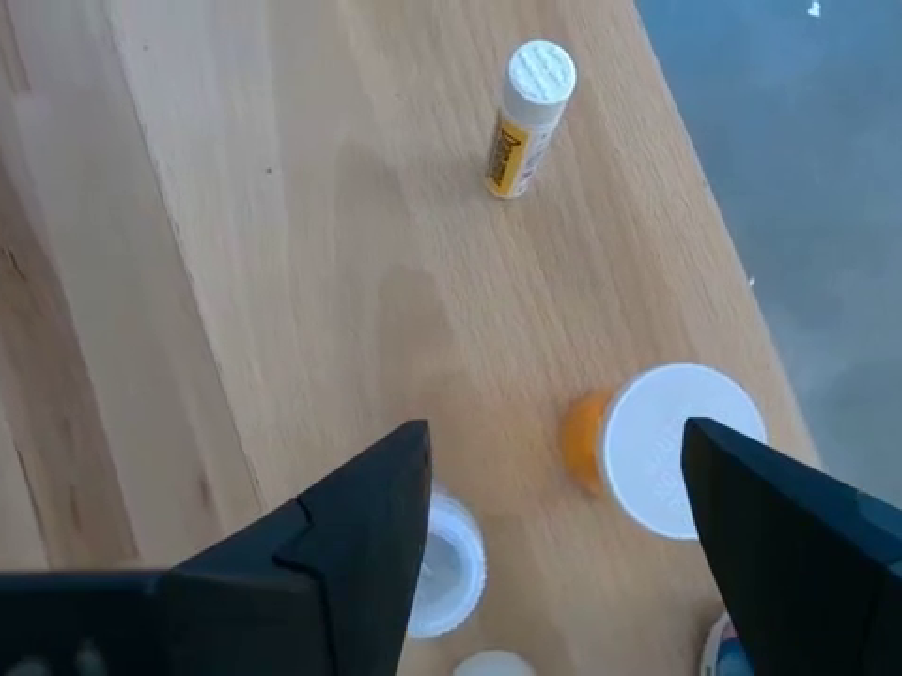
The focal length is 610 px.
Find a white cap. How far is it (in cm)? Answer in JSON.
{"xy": [675, 393], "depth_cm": 16.1}
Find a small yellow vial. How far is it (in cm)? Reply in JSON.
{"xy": [542, 72], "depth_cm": 16.0}
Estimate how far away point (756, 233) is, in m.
1.316
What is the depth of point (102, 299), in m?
0.338
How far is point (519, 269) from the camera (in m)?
0.224
